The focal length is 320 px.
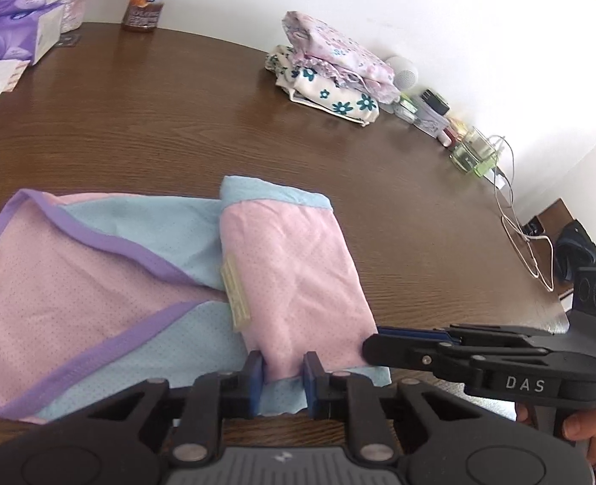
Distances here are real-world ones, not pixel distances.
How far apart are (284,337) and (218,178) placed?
0.16m

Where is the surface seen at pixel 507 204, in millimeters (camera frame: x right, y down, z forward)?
(674, -146, 858)

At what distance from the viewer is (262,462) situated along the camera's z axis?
0.05 m

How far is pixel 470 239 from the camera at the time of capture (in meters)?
0.47

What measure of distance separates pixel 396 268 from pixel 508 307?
0.28 meters

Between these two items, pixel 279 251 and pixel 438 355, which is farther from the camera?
pixel 279 251

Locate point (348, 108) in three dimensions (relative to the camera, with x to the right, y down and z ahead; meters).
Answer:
(0.080, -0.212, 0.464)

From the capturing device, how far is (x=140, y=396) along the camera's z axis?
3.00 inches

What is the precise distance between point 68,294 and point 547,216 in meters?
1.63

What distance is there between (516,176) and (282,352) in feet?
4.72

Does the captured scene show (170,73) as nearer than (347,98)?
Yes

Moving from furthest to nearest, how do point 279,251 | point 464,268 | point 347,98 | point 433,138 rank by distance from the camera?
point 433,138 > point 347,98 > point 464,268 > point 279,251

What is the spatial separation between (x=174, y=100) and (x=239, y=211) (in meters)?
0.20

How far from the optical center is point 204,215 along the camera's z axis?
216mm

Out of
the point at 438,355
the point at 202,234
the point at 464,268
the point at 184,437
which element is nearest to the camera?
the point at 184,437

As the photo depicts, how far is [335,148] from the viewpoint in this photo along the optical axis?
396 mm

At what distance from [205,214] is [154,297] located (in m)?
0.07

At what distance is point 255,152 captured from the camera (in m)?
0.30

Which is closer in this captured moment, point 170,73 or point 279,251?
point 279,251

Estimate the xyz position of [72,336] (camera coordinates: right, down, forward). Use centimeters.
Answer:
(-11.6, 4.4, 12.7)

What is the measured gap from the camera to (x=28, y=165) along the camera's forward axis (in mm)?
170

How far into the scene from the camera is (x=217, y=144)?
283mm

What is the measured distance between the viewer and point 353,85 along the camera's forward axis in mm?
434
